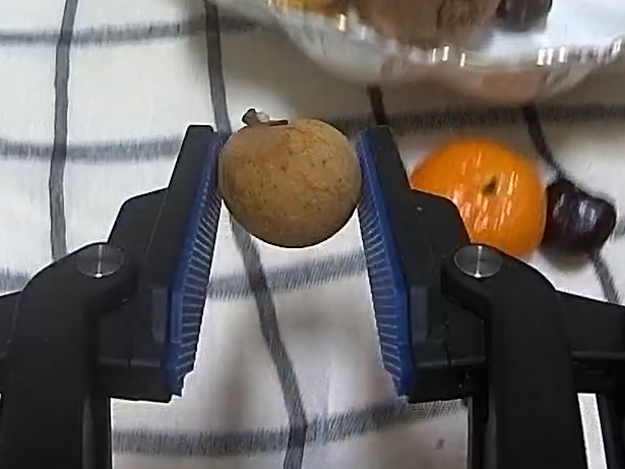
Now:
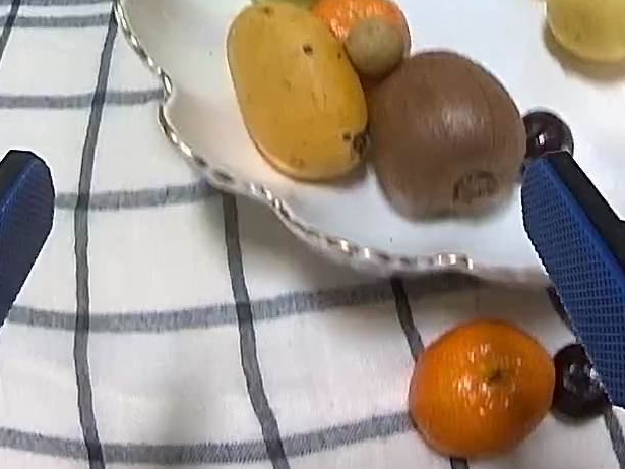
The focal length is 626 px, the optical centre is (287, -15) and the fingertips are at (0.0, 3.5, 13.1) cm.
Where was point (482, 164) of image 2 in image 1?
out of view
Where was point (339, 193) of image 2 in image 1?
[322, 16]
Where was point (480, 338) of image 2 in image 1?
[470, 152]
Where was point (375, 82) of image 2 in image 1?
out of view
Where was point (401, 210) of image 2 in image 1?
[384, 32]
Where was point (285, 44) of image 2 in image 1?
out of view
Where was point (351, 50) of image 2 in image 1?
out of view
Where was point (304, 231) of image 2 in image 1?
[296, 24]
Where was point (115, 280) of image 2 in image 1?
[95, 109]
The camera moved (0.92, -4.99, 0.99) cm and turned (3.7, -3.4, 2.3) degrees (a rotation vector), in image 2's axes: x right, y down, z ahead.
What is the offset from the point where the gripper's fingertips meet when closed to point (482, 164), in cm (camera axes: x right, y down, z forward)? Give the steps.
Same point in image 1: out of view, so can't triangulate
Depth by eye: about 19.9 cm
Right of the camera: about 6.6 cm
Down from the camera: about 6.0 cm
Offset = (right, down, depth) - fingertips = (6.6, 6.0, 19.9) - (0.0, 3.5, 13.1) = (6.6, 2.5, 6.8) cm
Between the fingers? no
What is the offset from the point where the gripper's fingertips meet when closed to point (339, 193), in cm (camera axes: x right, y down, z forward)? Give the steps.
Same point in image 1: (322, 16)
Lens distortion: small
With the camera's turn undone = (322, 16) rotated by (-3.7, 3.4, -2.3) degrees = (362, 55)
Disparity in y = 55 - 193 = -138 px
Pixels from centre = 55 - (-15) = 70 px
Depth = (focal length * move down - pixels from centre * move ahead) / disparity = (626 * (-4.99) - 70 * 0.99) / (-138) = (-3123.74 - 69.3) / (-138) = -3193.04 / (-138) = 23.1 cm
Right of the camera: about 2.0 cm
Down from the camera: about 8.0 cm
Offset = (right, down, depth) - fingertips = (2.0, 8.0, 23.1) - (0.0, 3.5, 13.1) = (2.0, 4.5, 10.0) cm
Between the fingers? no
